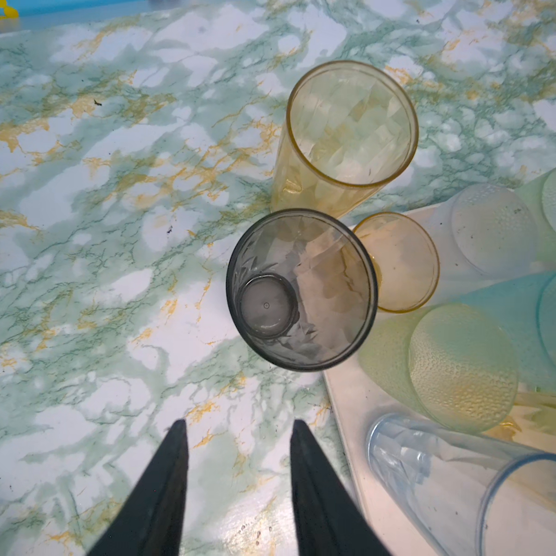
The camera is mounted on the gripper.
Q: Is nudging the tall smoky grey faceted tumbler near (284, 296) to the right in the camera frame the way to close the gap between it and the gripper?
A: no
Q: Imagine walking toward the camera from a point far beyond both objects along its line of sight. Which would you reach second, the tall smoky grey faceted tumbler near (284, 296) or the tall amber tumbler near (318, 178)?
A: the tall amber tumbler
